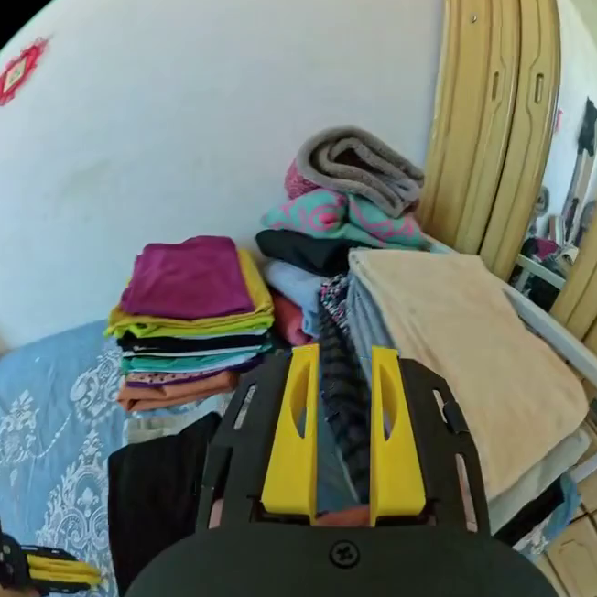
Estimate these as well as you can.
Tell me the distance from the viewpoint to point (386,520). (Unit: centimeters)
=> 4.5 cm
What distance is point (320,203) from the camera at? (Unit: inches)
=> 13.6 in
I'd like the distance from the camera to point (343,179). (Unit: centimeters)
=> 33.0 cm
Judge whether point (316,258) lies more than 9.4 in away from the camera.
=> yes
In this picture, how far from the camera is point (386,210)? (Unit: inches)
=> 14.1 in
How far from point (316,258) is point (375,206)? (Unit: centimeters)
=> 11.8 cm
